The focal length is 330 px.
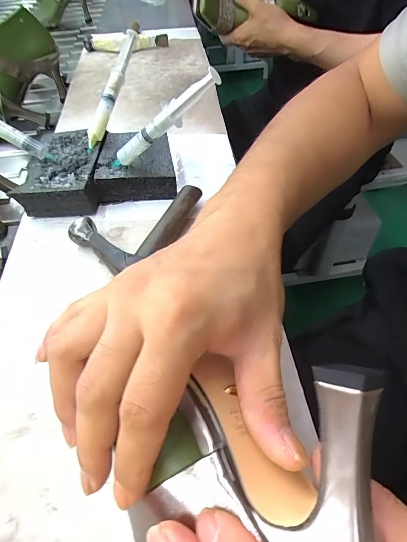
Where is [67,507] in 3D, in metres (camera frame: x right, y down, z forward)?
(-0.083, 0.144, 0.202)

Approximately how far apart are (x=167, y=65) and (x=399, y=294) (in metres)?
0.555

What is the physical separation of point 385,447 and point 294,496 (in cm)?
21.1

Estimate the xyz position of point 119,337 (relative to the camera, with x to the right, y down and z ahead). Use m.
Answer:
(-0.039, 0.031, 0.155)

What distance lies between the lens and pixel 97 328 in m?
0.171

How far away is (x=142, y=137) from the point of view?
1.078ft

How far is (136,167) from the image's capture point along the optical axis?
0.368 metres

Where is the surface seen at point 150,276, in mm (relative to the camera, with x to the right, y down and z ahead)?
(-26, 3, 162)

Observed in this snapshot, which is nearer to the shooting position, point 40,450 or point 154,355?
point 154,355

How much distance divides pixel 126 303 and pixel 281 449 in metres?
0.094

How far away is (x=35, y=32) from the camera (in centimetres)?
58.9

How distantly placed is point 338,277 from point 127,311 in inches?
42.38

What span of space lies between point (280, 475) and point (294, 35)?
0.639 m

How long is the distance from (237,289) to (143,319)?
0.151 feet

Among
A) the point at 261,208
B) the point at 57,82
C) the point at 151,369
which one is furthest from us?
the point at 57,82

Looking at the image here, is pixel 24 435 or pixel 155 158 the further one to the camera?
pixel 155 158

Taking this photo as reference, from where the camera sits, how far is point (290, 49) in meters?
0.573

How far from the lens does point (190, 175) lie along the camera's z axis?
40.1 centimetres

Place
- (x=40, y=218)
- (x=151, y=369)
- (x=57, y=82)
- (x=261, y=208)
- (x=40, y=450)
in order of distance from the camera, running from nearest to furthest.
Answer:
(x=151, y=369) < (x=261, y=208) < (x=40, y=450) < (x=40, y=218) < (x=57, y=82)

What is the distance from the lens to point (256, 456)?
0.151m

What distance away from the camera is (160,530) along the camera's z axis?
0.134 meters

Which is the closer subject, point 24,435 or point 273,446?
point 273,446

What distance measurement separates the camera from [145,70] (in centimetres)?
61.6
